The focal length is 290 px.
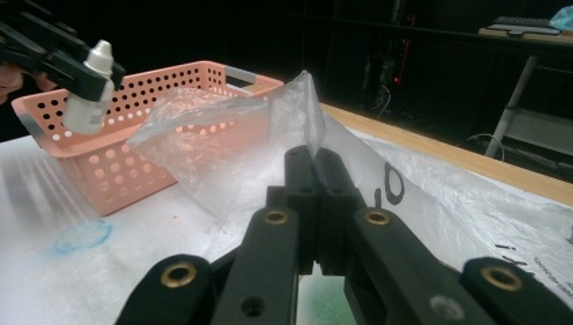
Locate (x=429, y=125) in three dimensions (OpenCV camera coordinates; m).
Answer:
(0.883, -0.228, 1.807)

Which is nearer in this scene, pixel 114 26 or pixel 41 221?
pixel 41 221

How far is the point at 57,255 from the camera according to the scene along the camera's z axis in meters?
0.265

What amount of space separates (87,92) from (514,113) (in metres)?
1.671

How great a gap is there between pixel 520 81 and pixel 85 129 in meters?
1.635

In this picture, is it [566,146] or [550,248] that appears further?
[566,146]

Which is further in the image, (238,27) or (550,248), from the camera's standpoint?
(238,27)

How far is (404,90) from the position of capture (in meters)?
1.912

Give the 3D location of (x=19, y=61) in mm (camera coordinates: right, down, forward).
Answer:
(-193, -73, 212)

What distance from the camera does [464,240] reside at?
0.265 meters

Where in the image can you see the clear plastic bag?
(297, 107)

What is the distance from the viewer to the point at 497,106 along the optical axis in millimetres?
1428

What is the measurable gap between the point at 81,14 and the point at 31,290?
870 mm

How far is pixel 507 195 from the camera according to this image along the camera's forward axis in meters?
0.316

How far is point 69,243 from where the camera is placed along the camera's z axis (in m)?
0.277

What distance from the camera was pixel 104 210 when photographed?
0.304 m

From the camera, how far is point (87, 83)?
23.2cm

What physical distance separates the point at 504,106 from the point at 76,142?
1.685 meters
